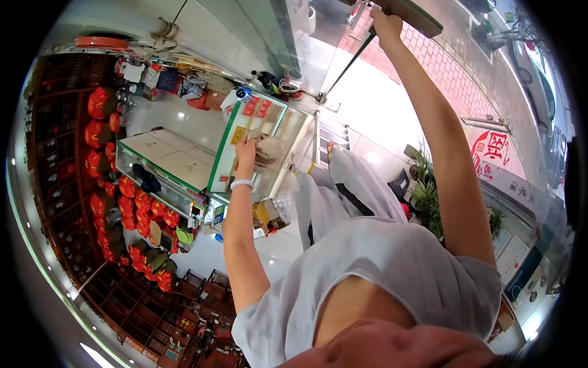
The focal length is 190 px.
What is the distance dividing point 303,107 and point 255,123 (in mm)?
836

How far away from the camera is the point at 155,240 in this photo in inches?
89.70

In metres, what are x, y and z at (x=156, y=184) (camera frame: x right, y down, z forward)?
(-1.316, 0.007, 1.478)

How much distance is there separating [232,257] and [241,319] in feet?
0.470

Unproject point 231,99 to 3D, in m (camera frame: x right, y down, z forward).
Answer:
(-0.647, -0.894, 1.776)

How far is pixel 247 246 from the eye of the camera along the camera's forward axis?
36.2 centimetres

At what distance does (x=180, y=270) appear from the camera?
2.792 metres

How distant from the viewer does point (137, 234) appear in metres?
2.256

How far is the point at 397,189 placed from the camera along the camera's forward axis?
2079mm

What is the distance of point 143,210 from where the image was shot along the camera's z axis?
2196 millimetres

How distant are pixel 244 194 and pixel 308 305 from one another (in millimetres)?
293

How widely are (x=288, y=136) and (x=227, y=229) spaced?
142.8 cm

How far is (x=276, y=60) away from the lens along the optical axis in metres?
1.432

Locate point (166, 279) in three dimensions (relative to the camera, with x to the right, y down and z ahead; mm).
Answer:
(-2290, 1735, 2524)

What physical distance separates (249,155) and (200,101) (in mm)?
1994

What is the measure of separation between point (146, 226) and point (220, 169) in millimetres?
2215

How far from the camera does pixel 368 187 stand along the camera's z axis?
570 mm

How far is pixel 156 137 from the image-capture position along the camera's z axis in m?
1.839
